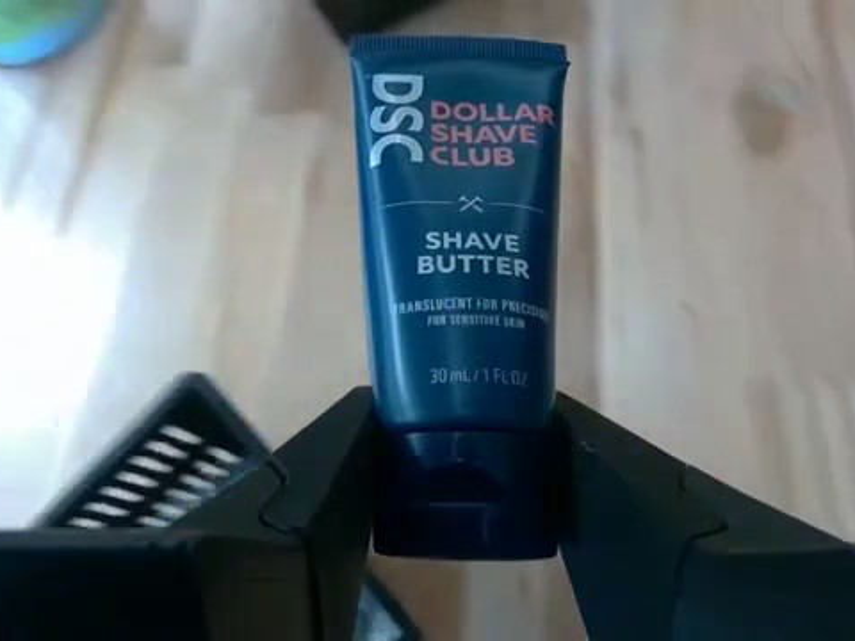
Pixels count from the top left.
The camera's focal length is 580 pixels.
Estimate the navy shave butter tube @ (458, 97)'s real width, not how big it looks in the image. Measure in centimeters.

3.3 cm.

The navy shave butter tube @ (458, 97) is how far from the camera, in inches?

4.3 in.

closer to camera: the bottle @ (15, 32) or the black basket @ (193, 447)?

The black basket.

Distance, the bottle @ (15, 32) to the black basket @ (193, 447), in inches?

12.0 in.

